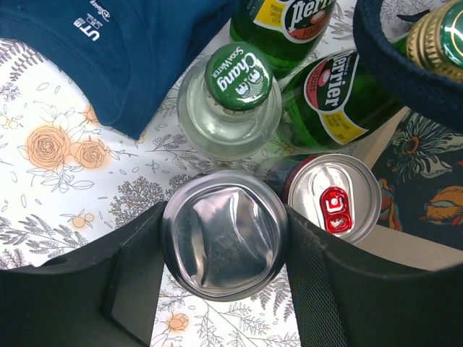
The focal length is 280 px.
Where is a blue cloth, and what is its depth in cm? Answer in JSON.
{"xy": [124, 50], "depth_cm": 25.5}
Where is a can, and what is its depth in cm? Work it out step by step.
Pixel: (224, 225)
Opposite edges: (224, 169), (224, 301)
Span in the image = 301 − 169 = 132 px
Real span ≈ 5.5 cm
Distance from the camera = focal length × real span ÷ span in the image = 280 × 5.5 ÷ 132 = 11.7 cm
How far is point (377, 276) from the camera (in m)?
0.055
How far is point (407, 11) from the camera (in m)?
0.283
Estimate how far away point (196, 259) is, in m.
0.115
